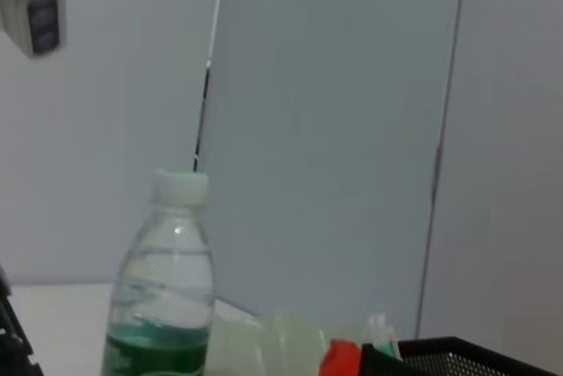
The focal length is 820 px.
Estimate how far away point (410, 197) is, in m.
0.743
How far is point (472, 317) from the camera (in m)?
0.675
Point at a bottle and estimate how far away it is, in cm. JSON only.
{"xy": [161, 294], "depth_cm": 46.2}
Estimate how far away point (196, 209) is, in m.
0.483
